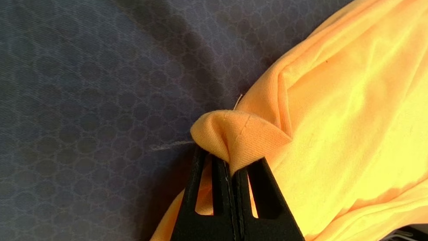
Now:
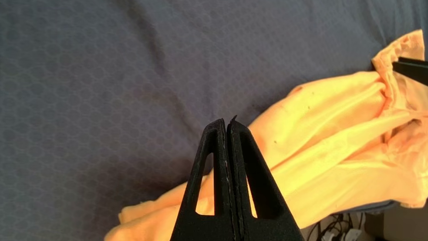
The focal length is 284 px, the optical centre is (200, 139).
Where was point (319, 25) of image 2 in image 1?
hidden
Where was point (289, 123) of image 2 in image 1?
[361, 177]
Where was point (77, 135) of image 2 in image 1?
[101, 233]
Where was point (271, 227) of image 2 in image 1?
on the gripper
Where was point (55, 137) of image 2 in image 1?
[72, 239]
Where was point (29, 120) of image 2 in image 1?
[35, 225]
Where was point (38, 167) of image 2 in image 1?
out of view
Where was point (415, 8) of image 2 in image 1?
out of view
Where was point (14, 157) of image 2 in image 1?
out of view
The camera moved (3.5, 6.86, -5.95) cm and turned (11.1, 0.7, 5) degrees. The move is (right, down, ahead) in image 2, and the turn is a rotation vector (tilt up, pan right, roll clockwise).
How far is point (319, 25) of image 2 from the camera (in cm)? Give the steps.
Same point in image 1: hidden, so can't triangulate
Depth ≈ 28.9 cm
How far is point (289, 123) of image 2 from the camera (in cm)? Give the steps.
Same point in image 1: (361, 177)
Lens distortion: small
Corrected for the turn = (361, 177) rotated by (-11.1, -0.7, -5) degrees = (368, 220)
Disparity in y = 220 − 123 = 97 px
Pixels from centre = 220 − 139 = 81 px
Depth = (focal length × move down − pixels from centre × move ahead) ÷ disparity = (284 × 6.86 − 81 × (-5.95)) ÷ 97 = (1948.24 − (-481.95)) ÷ 97 = 2430.19 ÷ 97 = 25.1 cm
